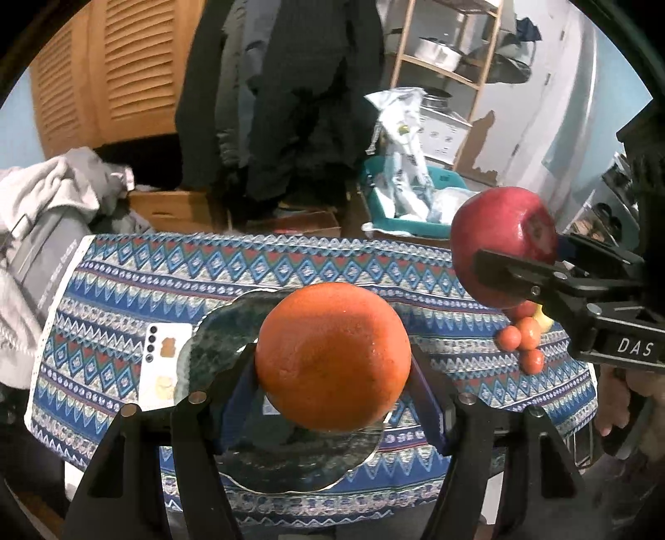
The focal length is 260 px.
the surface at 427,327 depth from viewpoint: 36.3 centimeters
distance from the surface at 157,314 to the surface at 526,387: 62.9 centimeters
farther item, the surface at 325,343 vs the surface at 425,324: The surface at 425,324
